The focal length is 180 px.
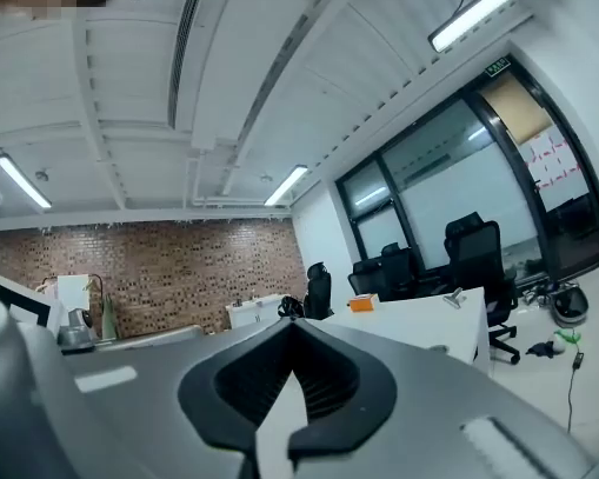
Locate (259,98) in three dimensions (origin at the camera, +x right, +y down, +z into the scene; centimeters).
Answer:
(-40.5, -144.6, 148.9)

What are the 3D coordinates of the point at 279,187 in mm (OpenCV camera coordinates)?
(-312, -812, 2693)

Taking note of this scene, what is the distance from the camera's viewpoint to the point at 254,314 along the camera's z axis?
2.611m

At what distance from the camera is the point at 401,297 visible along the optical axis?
161.2 centimetres

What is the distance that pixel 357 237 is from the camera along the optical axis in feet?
9.976

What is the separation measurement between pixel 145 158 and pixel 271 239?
2.626m

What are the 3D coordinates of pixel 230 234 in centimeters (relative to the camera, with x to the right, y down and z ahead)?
(-131.4, -8.3, 322.2)

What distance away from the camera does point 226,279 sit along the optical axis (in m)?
2.937

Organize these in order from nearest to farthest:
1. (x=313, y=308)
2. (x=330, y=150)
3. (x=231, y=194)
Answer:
(x=313, y=308), (x=330, y=150), (x=231, y=194)

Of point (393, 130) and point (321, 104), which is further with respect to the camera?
point (393, 130)

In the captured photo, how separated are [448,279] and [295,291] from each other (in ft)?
8.896

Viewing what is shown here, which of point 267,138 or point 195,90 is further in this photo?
point 267,138

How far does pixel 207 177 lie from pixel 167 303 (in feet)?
6.862

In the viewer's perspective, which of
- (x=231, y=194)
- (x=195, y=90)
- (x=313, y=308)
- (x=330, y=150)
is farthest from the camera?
(x=231, y=194)

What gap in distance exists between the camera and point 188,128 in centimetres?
132.3

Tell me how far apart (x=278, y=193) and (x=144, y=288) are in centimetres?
264.8

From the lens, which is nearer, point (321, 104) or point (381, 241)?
point (321, 104)

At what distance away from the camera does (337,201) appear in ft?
10.214

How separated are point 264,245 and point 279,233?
46.8 cm

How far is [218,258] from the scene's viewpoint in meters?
2.969

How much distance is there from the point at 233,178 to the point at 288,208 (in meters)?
1.777

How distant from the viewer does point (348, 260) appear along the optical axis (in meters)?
2.875

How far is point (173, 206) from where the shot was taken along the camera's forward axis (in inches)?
114.63
